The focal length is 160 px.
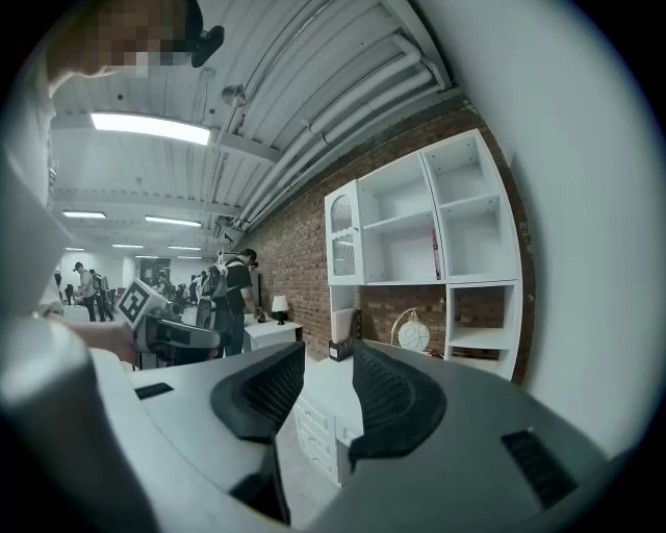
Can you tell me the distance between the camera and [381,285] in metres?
1.124

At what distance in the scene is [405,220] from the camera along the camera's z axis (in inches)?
29.20

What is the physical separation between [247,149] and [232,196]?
5.050ft

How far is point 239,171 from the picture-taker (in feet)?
6.577

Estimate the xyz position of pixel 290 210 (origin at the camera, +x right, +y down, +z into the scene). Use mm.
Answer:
(-571, -767, 2172)

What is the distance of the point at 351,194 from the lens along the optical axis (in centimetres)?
94.0

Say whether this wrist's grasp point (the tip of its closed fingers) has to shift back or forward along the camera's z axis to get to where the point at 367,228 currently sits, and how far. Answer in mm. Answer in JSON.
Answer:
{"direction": "forward", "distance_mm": 769}

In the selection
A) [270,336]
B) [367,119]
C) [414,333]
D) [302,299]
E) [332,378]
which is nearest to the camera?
[414,333]

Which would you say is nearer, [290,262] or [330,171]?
[330,171]

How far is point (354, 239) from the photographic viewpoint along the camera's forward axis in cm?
90.9

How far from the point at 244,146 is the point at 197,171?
3.656ft

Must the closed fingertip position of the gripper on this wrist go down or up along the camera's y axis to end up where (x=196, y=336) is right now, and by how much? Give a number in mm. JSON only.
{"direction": "down", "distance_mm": 52}

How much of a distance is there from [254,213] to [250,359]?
303.7 centimetres

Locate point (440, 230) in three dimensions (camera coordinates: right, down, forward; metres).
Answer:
(0.470, -0.141, 0.582)

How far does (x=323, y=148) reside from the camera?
1.310m

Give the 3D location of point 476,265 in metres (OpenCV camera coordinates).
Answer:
(0.730, 0.011, 0.621)

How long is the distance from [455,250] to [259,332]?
1.882m

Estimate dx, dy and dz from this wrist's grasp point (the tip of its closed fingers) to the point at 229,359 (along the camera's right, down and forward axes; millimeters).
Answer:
(-41, -8, -46)

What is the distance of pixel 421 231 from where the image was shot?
85.6 cm

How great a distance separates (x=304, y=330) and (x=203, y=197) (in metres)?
3.099

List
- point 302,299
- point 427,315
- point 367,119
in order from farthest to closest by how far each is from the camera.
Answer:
point 302,299 > point 367,119 > point 427,315

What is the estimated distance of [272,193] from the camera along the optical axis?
2.041 meters

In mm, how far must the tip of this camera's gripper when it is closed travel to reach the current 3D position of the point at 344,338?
1011

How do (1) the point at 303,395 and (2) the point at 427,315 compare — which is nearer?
(1) the point at 303,395

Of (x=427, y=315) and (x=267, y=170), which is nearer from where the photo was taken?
(x=427, y=315)

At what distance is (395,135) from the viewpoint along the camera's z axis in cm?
102.6

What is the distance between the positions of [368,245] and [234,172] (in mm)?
2400
